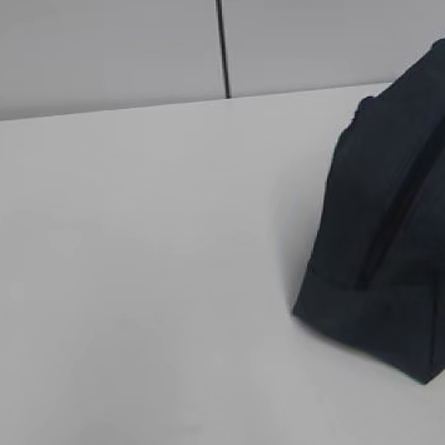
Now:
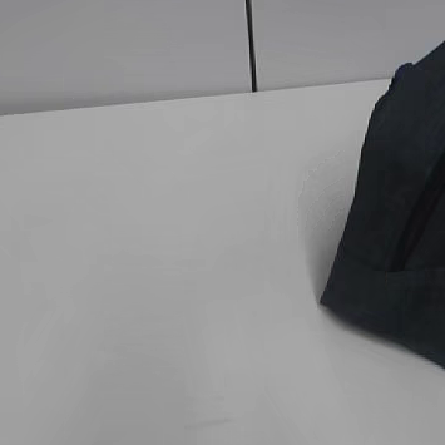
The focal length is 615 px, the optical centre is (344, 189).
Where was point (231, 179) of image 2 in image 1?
[207, 191]
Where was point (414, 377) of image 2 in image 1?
[379, 386]
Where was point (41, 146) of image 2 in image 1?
[20, 158]
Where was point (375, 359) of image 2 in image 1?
[343, 368]
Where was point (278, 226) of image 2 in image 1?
[253, 238]
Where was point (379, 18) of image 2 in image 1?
[350, 25]
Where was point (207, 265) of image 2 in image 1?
[184, 278]
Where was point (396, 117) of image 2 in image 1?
[359, 149]
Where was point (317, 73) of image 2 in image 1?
[291, 78]
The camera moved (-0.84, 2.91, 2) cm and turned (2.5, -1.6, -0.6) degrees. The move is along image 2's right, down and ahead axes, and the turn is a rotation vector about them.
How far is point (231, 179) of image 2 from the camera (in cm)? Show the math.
Match in image 1: (207, 191)
Lens distortion: small
With the camera's turn undone = (207, 191) rotated by (-2.5, 1.6, 0.6) degrees = (225, 216)
Shift in y = 216 - 179 = 37 px
Pixels from centre = 216 - 189 = 27 px
Depth = (focal length * move down - pixels from centre * move ahead) / shift = (615 * 2.91 - 27 * 2) / 37 = (1789.65 - 54) / 37 = 1735.65 / 37 = 46.9 cm
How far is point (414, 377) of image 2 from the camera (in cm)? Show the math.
Match in image 1: (379, 386)
Lens distortion: small
With the camera's turn undone = (379, 386) rotated by (-2.5, 1.6, 0.6) degrees = (395, 417)
Shift in y = 417 - 377 = 40 px
Pixels from centre = 417 - 189 = 228 px
Depth = (focal length * move down - pixels from centre * move ahead) / shift = (615 * 2.91 - 228 * 2) / 40 = (1789.65 - 456) / 40 = 1333.65 / 40 = 33.3 cm
